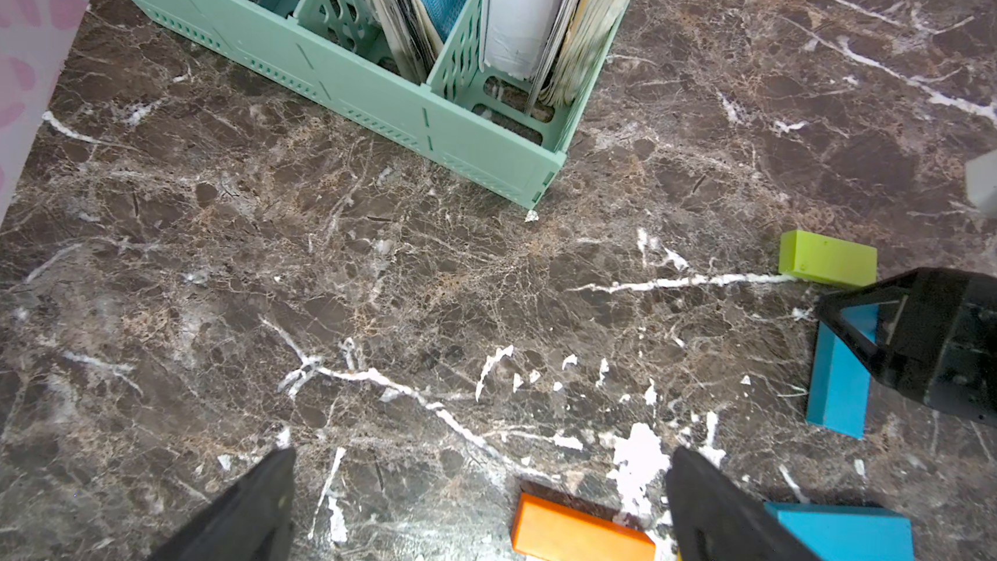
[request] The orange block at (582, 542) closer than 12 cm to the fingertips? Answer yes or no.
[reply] No.
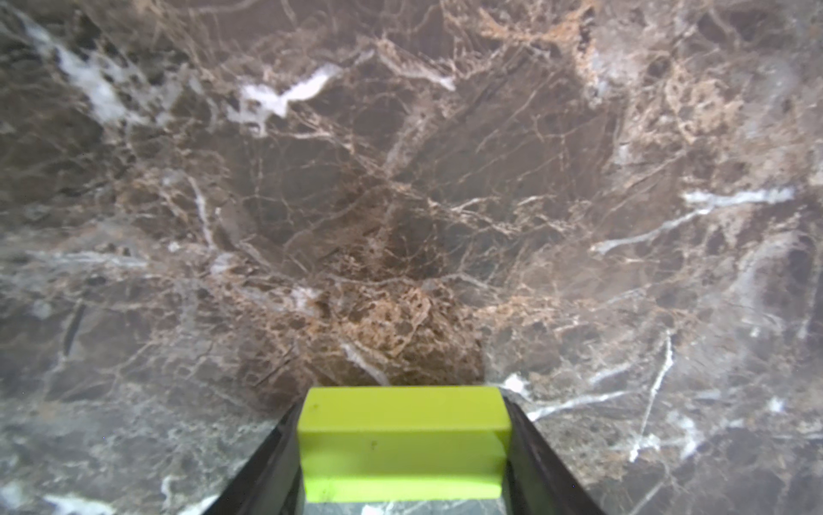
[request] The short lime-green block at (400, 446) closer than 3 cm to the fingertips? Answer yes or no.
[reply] Yes.
